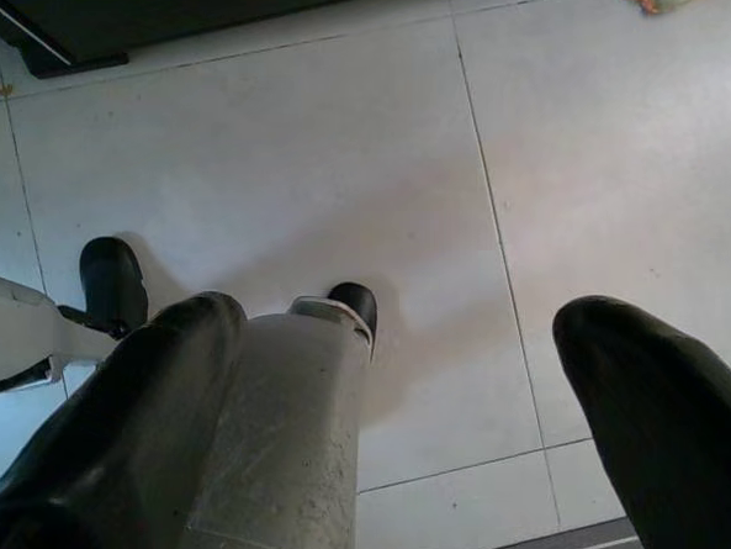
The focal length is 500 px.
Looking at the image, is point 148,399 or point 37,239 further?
point 37,239

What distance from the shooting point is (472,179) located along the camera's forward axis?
2.044ft

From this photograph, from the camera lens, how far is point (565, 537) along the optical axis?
2.143 feet

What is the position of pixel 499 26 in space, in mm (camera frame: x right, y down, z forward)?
(169, -312, 618)

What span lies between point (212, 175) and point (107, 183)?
5.11 inches

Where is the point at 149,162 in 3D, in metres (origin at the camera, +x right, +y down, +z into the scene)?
(-0.268, -0.139, 0.609)

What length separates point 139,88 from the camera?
0.604 meters

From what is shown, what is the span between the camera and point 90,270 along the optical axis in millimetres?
592

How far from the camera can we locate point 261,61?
608mm

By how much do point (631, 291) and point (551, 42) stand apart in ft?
1.091

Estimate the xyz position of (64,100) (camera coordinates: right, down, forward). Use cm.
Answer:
(-37.1, -21.4, 60.1)

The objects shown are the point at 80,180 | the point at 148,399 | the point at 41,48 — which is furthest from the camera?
the point at 80,180

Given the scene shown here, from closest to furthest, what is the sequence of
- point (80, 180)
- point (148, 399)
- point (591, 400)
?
point (148, 399) < point (591, 400) < point (80, 180)

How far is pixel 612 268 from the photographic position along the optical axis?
0.636 m

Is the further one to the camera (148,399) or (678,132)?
(678,132)

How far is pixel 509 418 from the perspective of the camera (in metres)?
0.643

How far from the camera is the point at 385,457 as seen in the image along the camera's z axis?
2.100 feet

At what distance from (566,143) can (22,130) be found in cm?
67.7

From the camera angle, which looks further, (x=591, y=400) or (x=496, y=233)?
(x=496, y=233)

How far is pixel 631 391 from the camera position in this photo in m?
0.079

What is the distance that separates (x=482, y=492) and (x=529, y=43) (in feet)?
1.891

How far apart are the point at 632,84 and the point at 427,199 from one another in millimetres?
302

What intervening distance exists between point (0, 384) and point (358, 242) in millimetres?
384
